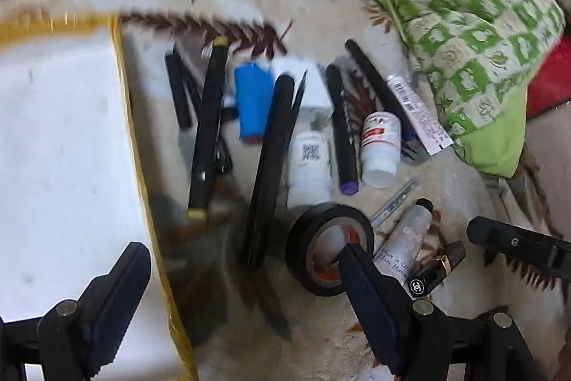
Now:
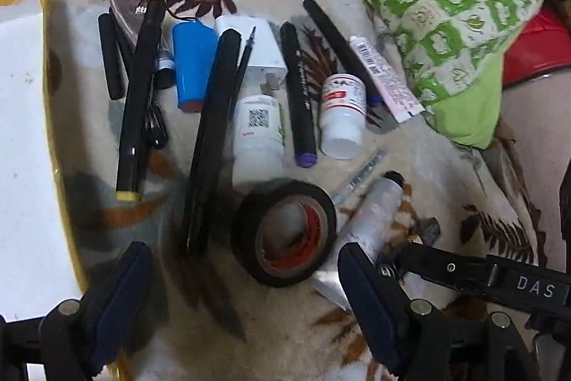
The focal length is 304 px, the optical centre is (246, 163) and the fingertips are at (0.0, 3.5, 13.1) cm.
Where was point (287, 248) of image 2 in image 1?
[332, 263]
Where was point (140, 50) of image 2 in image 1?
[209, 89]
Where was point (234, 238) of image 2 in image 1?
[288, 253]
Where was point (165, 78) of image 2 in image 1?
[228, 114]
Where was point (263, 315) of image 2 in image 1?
[309, 320]
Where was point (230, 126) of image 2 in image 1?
[286, 158]
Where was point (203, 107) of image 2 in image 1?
[263, 140]
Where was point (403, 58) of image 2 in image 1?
[435, 94]
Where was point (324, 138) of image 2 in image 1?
[364, 169]
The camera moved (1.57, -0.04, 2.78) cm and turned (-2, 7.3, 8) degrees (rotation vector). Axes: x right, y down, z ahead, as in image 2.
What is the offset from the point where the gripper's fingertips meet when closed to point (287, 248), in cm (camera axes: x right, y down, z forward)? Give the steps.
Match in image 1: (332, 263)
Lens distortion: too large to triangulate
Depth by eye: about 17.1 cm
Right of the camera: about 2.4 cm
Down from the camera: about 5.0 cm
From the fingertips = (right, down, depth) - fingertips = (2.4, 5.0, 17.1) - (0.0, 3.5, 13.1) = (2.4, 1.5, 4.0) cm
If I closed now, would that point be between the fingertips? no
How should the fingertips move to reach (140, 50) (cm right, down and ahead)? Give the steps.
Match in image 1: (209, 89)
Lens distortion: too large to triangulate
Depth by eye: about 18.2 cm
Right of the camera: about -6.9 cm
Down from the camera: about -7.4 cm
From the fingertips = (right, down, depth) - fingertips = (-6.9, -7.4, 18.2) - (0.0, 3.5, 13.1) = (-6.9, -10.9, 5.1) cm
If I closed now, would that point be between the fingertips? no
